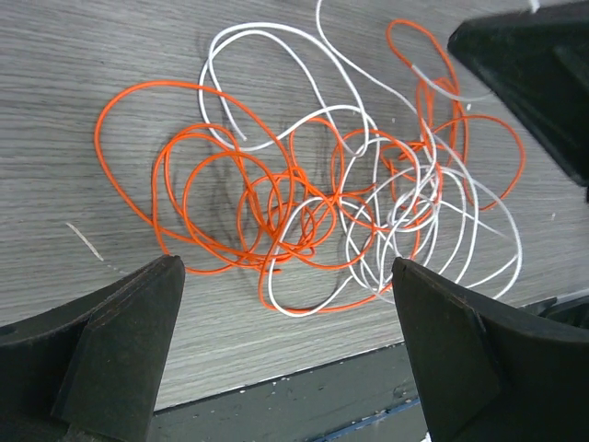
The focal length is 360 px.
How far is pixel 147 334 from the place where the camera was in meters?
0.113

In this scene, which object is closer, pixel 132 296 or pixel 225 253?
pixel 132 296

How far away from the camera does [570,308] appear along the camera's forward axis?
42.5cm

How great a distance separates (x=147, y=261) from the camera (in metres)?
0.184

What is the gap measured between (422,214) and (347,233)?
0.070 meters

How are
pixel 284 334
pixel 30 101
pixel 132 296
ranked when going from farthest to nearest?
pixel 284 334
pixel 30 101
pixel 132 296

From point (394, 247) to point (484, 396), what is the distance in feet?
0.624

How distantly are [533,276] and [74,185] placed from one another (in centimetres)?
42.1

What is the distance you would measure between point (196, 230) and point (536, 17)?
17.1 centimetres

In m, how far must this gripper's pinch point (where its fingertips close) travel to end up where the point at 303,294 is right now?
0.092

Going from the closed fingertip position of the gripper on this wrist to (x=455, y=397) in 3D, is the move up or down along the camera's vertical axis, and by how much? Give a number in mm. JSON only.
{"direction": "down", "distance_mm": 28}

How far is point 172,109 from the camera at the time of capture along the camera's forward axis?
177 millimetres

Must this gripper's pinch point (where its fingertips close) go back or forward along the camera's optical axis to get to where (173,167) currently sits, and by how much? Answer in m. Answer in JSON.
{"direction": "forward", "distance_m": 0.033}

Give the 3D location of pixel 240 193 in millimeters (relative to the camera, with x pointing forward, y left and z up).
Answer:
(202, 31, 16)

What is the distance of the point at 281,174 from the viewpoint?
0.209 meters

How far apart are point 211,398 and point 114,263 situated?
0.101 m

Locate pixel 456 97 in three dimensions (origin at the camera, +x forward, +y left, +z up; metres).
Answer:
(0.273, -0.122, 0.096)

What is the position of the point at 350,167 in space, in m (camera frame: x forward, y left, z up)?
(0.230, -0.035, 0.036)

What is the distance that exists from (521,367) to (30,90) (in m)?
0.192

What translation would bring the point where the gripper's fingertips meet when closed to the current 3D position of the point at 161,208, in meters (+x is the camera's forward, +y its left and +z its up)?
(0.034, 0.065, 0.026)

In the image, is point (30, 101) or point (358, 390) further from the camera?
point (358, 390)

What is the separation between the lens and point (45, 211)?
0.159 m

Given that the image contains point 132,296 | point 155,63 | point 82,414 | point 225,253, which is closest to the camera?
point 82,414

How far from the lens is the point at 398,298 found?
5.60 inches

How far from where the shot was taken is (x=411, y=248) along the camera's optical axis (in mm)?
279

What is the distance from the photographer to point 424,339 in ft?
0.381

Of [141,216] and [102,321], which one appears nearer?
[102,321]
